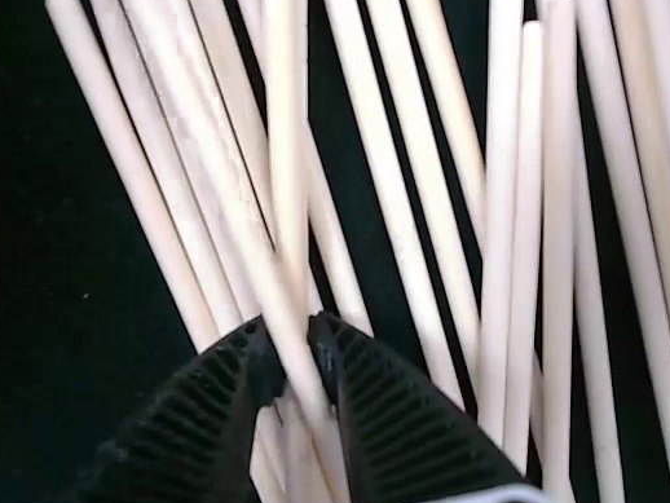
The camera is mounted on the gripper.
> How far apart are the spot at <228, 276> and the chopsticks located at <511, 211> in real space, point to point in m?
0.060
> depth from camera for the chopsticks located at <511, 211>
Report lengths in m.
0.122
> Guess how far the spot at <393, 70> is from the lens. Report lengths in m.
0.113
